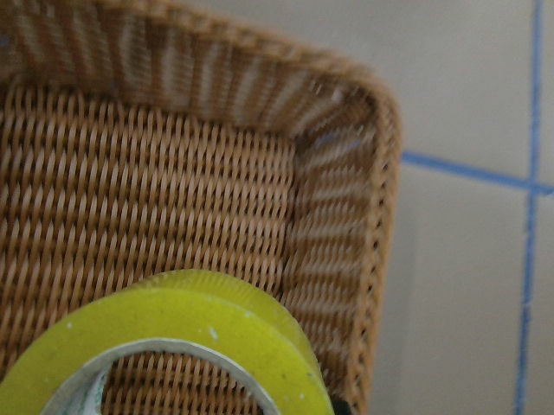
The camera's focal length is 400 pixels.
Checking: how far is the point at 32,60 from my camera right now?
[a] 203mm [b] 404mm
[a] 203mm

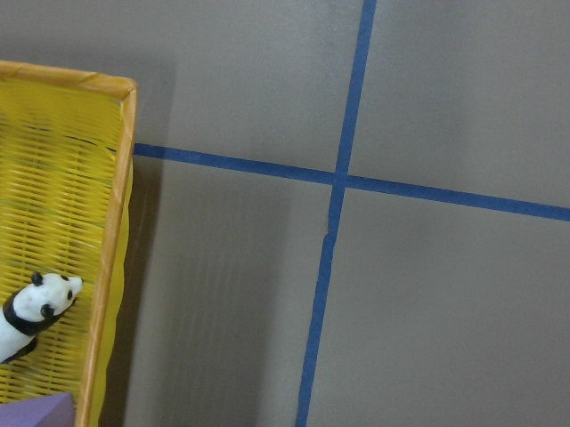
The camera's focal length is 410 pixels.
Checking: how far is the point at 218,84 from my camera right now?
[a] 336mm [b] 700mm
[a] 336mm

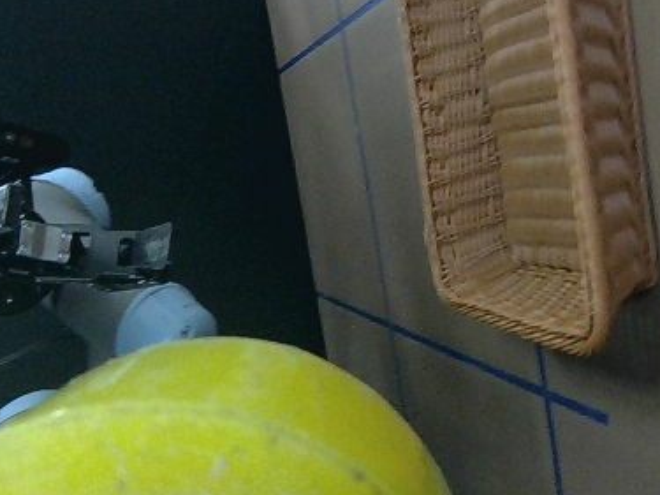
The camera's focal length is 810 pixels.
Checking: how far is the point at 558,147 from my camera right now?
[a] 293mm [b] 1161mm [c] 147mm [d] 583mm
[d] 583mm

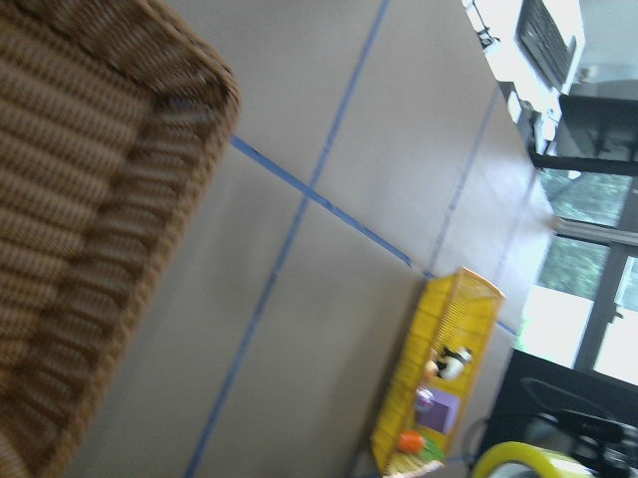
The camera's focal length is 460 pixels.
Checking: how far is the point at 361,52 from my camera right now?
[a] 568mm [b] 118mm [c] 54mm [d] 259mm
[a] 568mm

